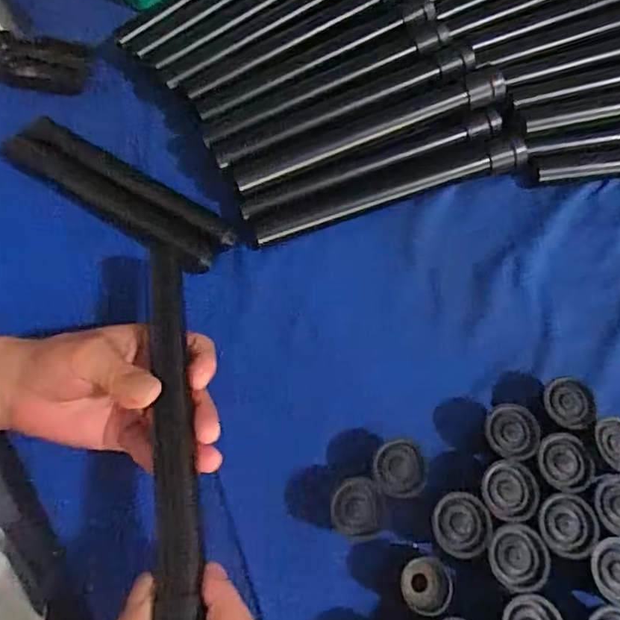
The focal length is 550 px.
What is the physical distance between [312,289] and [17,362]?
0.21 m

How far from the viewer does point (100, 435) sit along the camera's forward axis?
0.39 meters

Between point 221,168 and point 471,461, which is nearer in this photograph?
point 471,461

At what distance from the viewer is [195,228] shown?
456mm

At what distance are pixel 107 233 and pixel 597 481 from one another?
0.41 meters

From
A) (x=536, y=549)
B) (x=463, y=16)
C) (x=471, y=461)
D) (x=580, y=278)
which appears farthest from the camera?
(x=463, y=16)

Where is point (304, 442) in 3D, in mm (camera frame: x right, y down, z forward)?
(-3, 90, 403)

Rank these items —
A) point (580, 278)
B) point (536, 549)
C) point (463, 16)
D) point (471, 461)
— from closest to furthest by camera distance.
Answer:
point (536, 549), point (471, 461), point (580, 278), point (463, 16)

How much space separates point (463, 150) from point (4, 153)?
16.04 inches

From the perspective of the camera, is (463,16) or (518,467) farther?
(463,16)

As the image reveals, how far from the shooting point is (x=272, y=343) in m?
0.43

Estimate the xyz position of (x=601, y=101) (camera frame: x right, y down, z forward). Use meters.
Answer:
(0.260, -0.187, 0.459)

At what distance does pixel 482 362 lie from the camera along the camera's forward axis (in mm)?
419

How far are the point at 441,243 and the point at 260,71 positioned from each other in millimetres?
225

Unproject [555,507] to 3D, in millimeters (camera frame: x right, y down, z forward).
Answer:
(153, 120, 353)

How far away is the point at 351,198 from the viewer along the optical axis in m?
0.46

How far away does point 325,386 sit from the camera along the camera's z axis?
0.42 metres

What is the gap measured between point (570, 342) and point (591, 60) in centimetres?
26.3

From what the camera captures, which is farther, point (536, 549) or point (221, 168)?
point (221, 168)

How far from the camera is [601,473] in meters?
0.36

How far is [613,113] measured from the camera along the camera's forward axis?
459 mm

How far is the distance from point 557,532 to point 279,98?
0.39 m

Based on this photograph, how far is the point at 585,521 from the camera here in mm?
349
